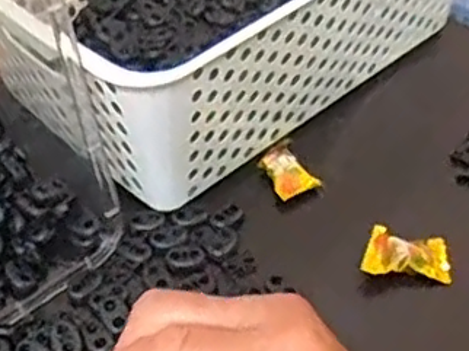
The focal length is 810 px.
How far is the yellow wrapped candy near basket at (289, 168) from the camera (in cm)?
47.6
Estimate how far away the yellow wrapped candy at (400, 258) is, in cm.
42.5
